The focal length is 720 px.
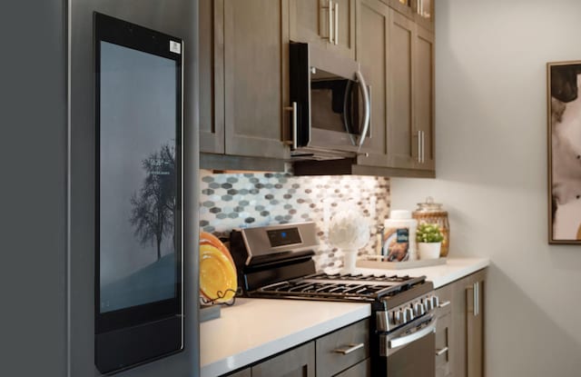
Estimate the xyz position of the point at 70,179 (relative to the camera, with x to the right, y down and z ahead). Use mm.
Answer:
(-318, -13, 1044)

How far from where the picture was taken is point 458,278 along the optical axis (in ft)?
11.4

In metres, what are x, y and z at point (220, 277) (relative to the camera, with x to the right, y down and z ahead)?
(-0.22, 0.28, 2.28)

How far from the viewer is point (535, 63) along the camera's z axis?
12.6ft

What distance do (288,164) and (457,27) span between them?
150cm

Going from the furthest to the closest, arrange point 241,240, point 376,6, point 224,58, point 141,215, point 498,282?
point 498,282 → point 376,6 → point 241,240 → point 224,58 → point 141,215

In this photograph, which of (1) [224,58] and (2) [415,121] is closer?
(1) [224,58]

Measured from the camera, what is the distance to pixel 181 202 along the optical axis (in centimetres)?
129

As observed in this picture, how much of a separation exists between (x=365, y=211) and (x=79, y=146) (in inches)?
116

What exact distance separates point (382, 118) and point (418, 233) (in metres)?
0.74

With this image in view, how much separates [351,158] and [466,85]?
4.18ft

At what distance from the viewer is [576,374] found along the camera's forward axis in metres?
3.73

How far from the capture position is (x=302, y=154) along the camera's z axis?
2.71 m

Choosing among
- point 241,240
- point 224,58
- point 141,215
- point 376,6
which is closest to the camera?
point 141,215

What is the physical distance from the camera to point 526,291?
3818 mm

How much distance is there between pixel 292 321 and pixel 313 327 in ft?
0.33

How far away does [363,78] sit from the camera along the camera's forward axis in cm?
301

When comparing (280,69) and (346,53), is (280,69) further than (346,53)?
No

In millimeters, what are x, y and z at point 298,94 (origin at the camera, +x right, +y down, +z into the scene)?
(27, -331, 2535)

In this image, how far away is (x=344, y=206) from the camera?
12.1ft

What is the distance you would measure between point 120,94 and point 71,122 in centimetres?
12

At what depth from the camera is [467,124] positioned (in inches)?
158

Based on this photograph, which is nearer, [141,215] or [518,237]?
[141,215]
